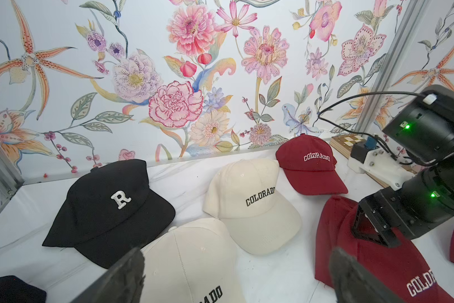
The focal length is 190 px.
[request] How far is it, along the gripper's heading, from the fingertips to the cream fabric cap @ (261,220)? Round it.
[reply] 25 centimeters
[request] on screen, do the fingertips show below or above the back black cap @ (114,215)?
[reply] below
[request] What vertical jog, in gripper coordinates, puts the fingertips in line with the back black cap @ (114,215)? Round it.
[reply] down 19 centimeters
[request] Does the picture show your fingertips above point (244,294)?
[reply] yep
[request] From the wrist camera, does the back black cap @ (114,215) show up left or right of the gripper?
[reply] left
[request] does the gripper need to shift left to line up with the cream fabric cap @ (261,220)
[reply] nope
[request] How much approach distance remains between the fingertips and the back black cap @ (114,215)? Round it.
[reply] 22 centimeters
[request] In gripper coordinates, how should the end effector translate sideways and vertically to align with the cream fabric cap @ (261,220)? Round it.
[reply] right 5 centimeters; down 23 centimeters
